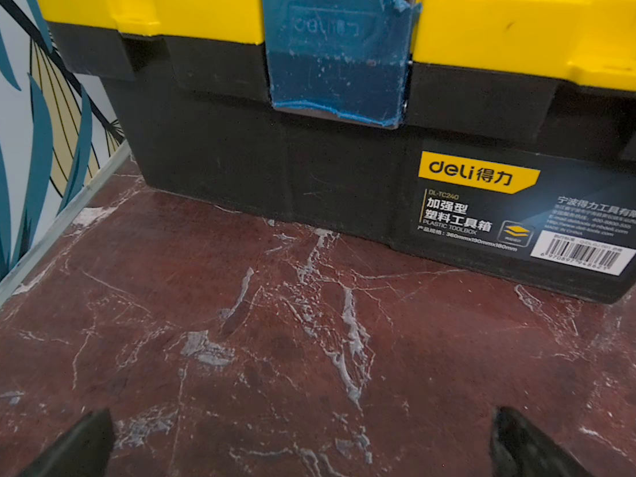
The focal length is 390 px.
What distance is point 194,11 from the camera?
0.169 metres

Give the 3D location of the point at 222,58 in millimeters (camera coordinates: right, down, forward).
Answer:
(-47, -83, 182)

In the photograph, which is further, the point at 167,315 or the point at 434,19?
the point at 167,315

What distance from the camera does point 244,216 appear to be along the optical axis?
0.945 feet

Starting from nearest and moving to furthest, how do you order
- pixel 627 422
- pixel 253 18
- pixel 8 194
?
pixel 253 18 → pixel 627 422 → pixel 8 194

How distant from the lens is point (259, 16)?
0.161 m

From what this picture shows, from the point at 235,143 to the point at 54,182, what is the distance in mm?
231

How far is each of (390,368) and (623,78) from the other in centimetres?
15.5

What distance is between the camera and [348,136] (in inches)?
7.99

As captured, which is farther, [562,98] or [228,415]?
[228,415]

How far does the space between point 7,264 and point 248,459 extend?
0.274 m

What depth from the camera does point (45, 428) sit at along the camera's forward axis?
194 millimetres

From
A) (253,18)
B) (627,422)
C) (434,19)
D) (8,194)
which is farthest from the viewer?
(8,194)

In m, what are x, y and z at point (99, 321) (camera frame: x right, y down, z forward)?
(-0.133, 0.046, 0.232)

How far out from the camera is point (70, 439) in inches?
3.18

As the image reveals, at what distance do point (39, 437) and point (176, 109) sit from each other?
17.6 centimetres

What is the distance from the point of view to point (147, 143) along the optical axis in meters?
0.262

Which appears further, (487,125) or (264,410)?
(264,410)

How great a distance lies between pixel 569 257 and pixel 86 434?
0.742ft

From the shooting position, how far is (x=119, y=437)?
19.1 cm

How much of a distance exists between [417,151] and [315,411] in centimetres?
13.2

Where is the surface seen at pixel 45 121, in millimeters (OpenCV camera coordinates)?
(-247, -100, 331)

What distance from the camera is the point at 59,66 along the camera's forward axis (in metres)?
0.330
